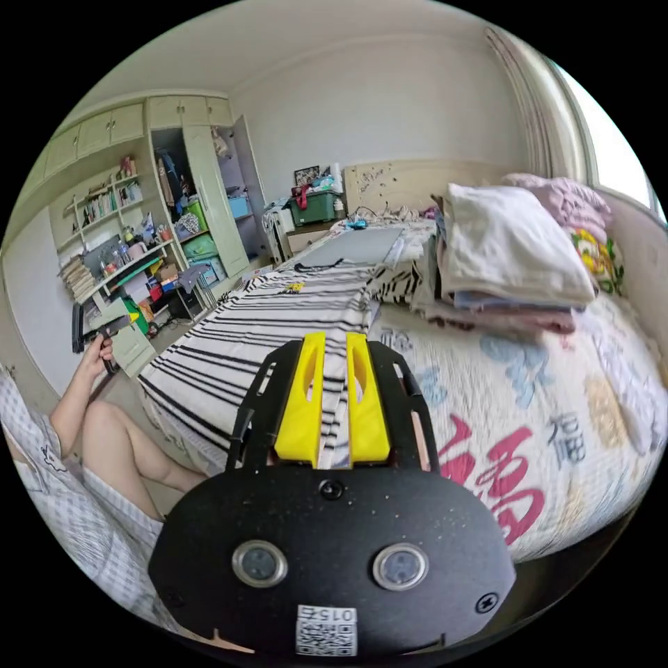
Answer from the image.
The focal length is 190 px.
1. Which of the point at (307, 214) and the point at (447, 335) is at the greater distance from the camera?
My answer is the point at (307, 214).
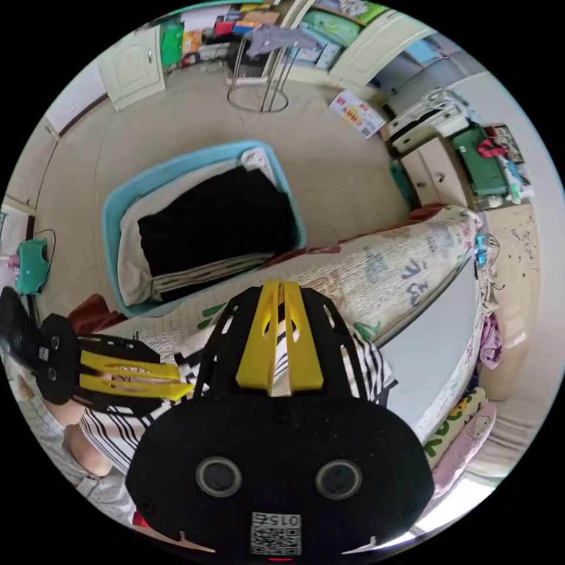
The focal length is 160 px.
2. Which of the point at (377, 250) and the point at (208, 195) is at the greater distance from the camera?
My answer is the point at (208, 195).
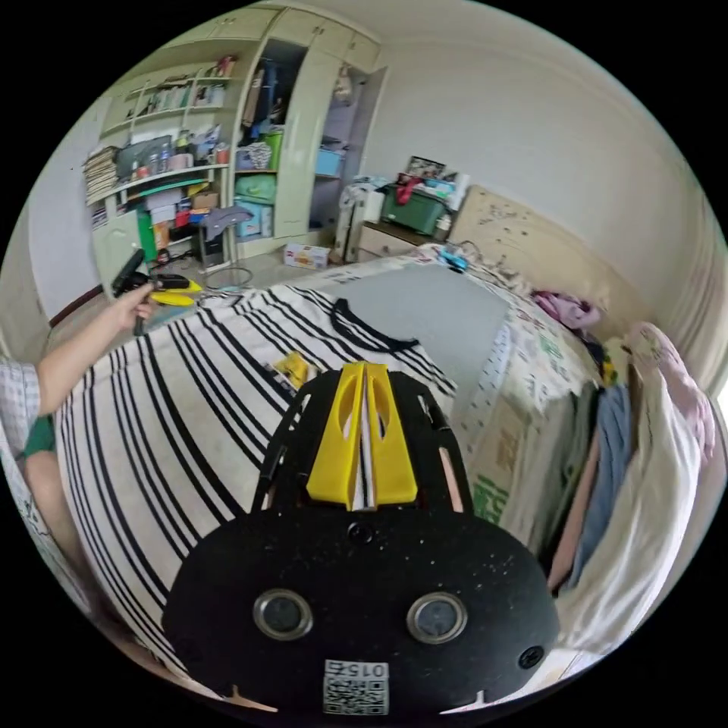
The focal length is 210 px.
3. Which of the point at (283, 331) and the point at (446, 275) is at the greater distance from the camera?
My answer is the point at (446, 275).
